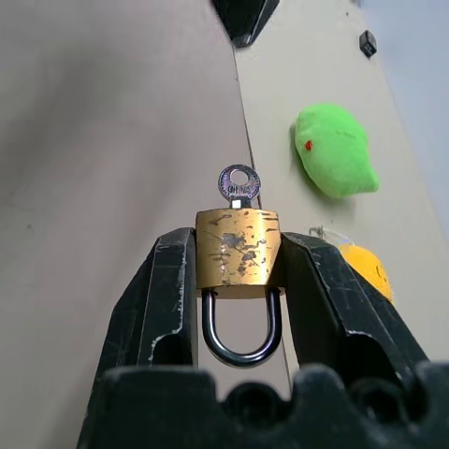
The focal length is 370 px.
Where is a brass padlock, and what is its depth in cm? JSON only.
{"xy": [238, 238], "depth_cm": 9.5}
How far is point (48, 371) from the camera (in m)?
0.160
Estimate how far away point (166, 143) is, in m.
0.251
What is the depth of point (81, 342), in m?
0.173
